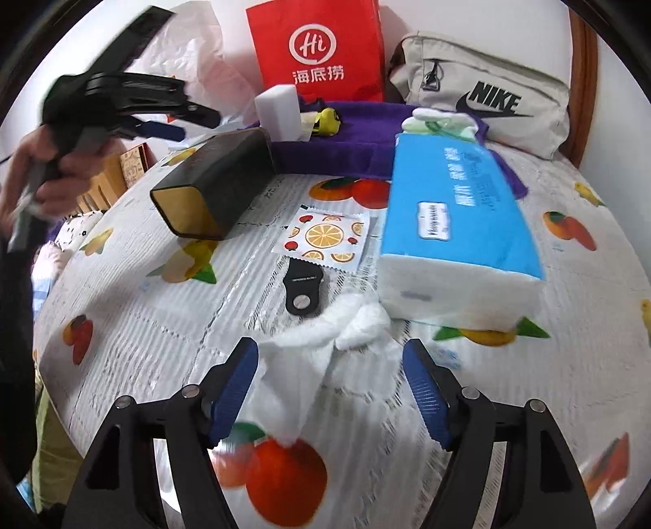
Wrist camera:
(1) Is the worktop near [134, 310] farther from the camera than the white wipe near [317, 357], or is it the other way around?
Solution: the worktop
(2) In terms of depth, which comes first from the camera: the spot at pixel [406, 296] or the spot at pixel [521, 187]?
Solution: the spot at pixel [406, 296]
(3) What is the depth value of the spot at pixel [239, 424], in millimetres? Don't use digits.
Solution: one hundred fourteen millimetres
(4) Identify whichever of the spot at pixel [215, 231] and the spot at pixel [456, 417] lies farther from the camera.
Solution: the spot at pixel [215, 231]
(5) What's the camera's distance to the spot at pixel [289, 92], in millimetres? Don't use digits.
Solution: two hundred thirty-seven millimetres
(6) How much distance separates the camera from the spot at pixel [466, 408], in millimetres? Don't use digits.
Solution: sixty-five millimetres
